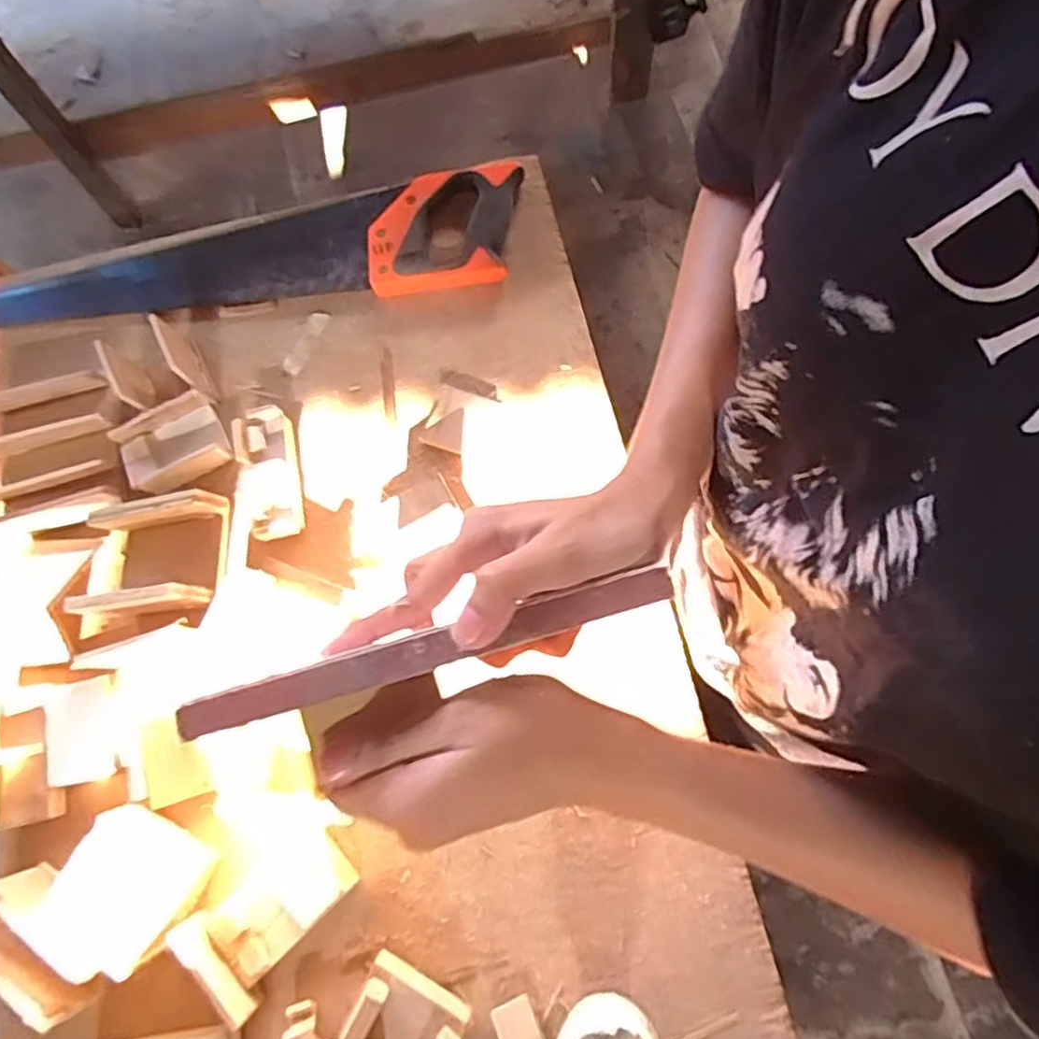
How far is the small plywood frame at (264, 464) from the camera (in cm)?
59.0
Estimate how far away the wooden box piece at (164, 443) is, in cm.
60.1
